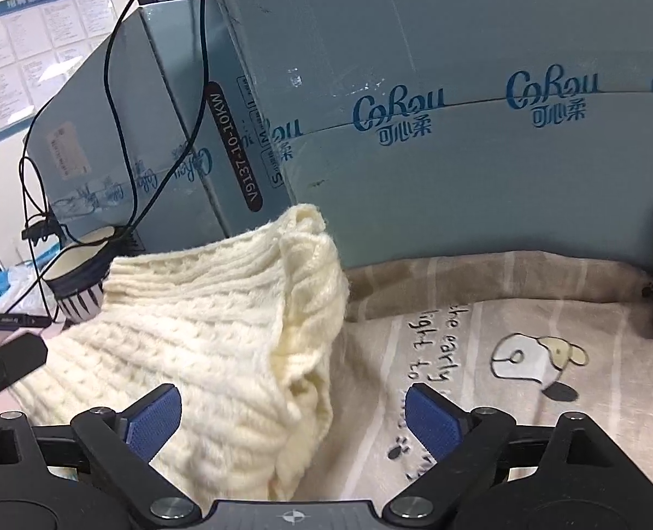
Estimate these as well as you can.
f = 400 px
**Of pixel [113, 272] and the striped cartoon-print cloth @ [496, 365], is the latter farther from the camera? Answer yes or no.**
No.

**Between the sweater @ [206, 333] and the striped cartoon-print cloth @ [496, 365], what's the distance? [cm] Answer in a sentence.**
Between the sweater @ [206, 333] and the striped cartoon-print cloth @ [496, 365], the distance is 16.2 cm.

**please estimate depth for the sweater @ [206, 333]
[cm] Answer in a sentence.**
Along the camera's viewing axis, the sweater @ [206, 333] is 23.0 cm out.

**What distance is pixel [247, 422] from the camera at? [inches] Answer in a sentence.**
The camera sees pixel [247, 422] at a depth of 5.5 in.

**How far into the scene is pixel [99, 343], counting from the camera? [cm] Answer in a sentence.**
Measured from the camera, pixel [99, 343] is 25.5 cm away.

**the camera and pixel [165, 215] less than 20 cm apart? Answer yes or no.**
No.

